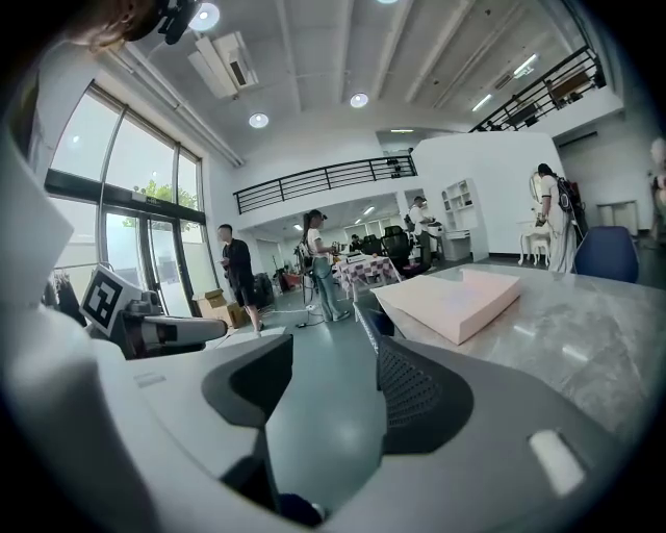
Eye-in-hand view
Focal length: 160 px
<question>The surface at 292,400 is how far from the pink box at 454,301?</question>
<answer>4.0 ft</answer>
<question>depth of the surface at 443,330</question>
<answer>1.0 ft</answer>
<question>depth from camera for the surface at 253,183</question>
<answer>15.0 ft</answer>
